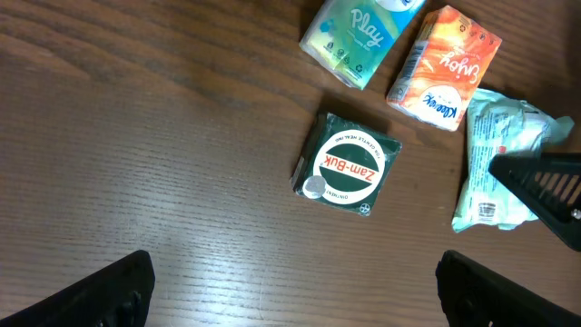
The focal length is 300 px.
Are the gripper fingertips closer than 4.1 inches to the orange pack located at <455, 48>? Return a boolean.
false
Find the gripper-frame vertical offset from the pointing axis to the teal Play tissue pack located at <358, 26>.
2.7 inches up
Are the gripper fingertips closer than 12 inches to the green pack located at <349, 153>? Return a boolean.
true
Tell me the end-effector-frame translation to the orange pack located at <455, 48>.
4.4 inches right; 2.2 inches up; 5.8 inches forward
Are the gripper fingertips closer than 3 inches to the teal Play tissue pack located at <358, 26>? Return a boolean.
false
